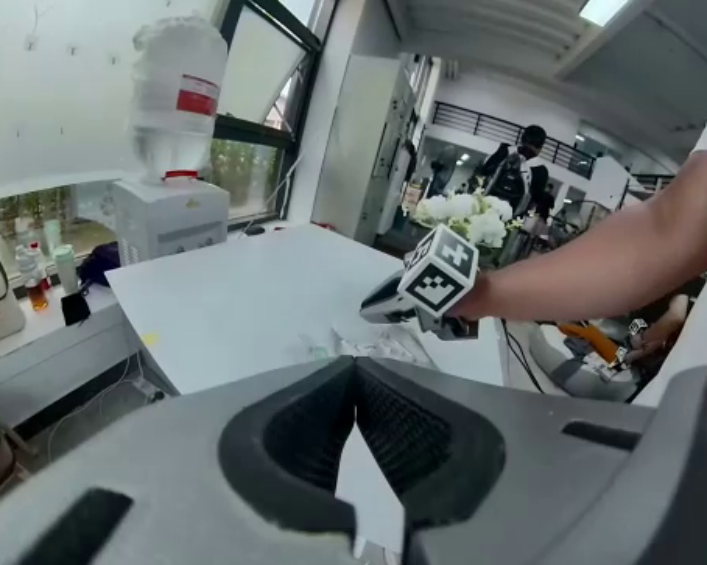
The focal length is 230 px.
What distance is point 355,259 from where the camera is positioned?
72.7 centimetres

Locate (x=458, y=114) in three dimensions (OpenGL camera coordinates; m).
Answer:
(2.102, 3.231, -3.649)

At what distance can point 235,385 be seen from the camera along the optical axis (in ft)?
0.252

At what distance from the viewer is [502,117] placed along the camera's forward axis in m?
3.366

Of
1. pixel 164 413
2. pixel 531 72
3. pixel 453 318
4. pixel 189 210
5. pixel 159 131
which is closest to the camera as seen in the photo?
pixel 164 413

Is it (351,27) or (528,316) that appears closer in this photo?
(528,316)

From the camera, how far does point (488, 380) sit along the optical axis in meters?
0.392

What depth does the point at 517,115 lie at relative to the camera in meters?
3.239

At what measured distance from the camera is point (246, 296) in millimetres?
435

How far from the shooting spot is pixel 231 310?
1.286ft

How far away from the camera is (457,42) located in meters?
1.768

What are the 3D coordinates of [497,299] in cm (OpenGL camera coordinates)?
(17.9, -2.6, -27.1)

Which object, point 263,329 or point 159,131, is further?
point 159,131

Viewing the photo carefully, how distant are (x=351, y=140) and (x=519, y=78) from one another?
94.45 inches

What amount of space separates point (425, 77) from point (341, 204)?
4.078 metres

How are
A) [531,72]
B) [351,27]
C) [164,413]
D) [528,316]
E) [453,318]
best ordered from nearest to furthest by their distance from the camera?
1. [164,413]
2. [528,316]
3. [453,318]
4. [351,27]
5. [531,72]

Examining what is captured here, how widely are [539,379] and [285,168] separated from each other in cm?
268.2

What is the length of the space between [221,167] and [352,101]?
43.36 inches

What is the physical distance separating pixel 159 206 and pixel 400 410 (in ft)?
2.356

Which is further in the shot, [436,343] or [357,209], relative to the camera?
[357,209]

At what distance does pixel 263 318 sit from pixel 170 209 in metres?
0.454

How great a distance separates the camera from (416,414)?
0.070m

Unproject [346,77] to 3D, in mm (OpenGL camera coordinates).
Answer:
(-55, 1579, -1400)
